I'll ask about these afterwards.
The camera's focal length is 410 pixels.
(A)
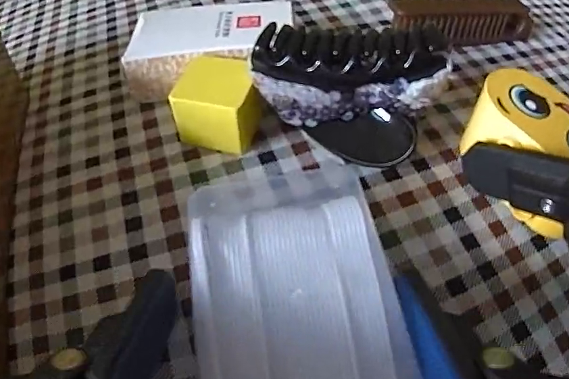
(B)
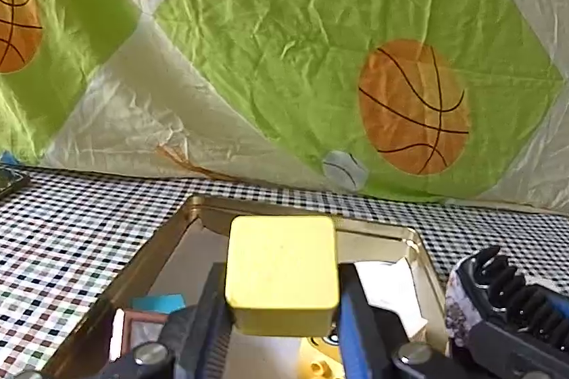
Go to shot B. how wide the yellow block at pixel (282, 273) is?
2.9 cm.
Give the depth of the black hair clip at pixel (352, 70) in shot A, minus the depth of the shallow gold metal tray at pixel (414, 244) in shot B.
-18.8 cm.
